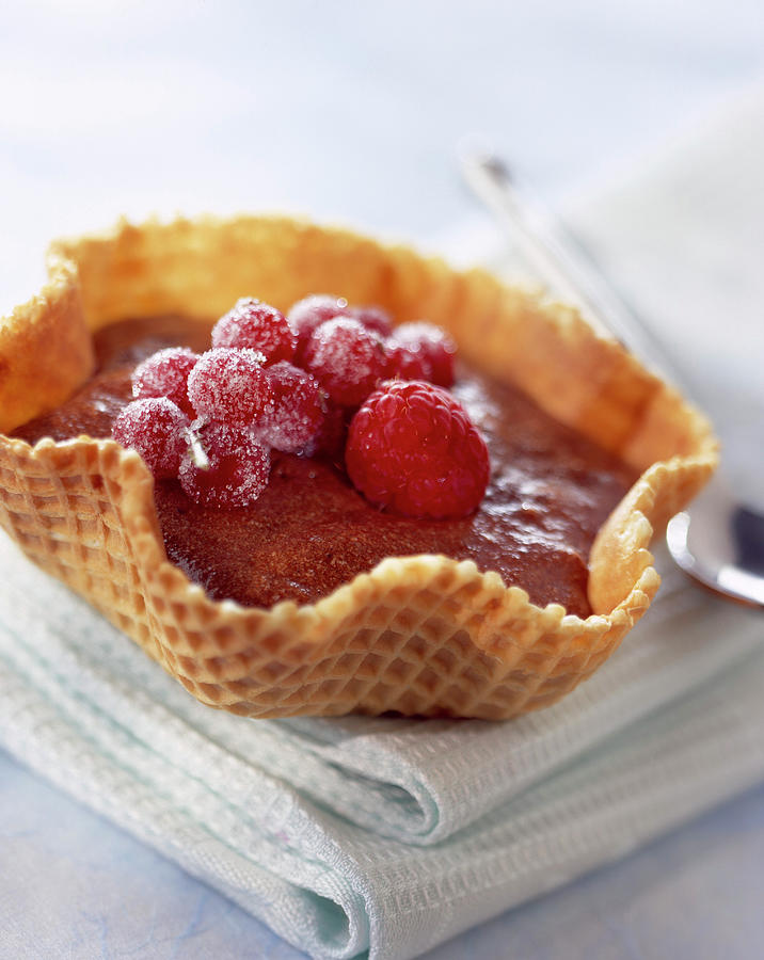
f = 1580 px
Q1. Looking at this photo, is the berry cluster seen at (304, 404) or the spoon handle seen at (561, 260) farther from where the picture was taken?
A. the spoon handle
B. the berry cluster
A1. A. the spoon handle

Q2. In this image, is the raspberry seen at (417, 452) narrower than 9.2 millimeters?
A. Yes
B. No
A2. B. No

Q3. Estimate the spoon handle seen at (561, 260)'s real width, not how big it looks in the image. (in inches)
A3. 0.4 inches.

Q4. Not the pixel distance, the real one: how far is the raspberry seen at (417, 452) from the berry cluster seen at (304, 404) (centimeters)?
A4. 1.6 centimeters.

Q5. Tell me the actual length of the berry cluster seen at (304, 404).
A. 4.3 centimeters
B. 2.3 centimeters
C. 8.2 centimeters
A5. A. 4.3 centimeters

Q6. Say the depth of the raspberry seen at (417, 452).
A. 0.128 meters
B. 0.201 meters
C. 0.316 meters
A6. B. 0.201 meters

